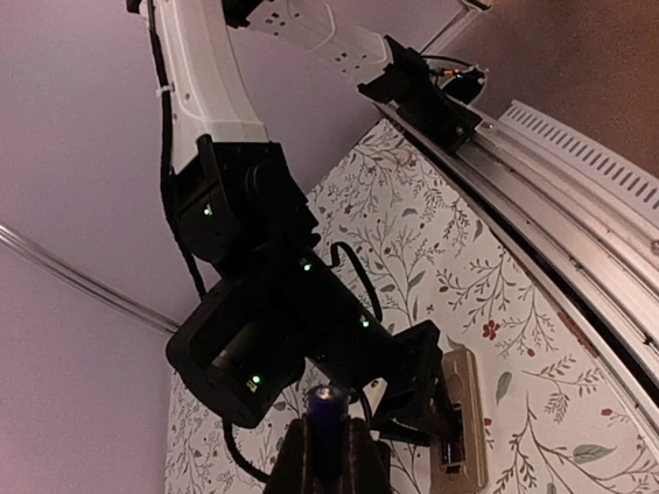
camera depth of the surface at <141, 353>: 83.8 cm.
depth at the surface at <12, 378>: 54.6 cm.
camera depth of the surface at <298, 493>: 6.4 cm.
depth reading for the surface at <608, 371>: 25.0 cm.
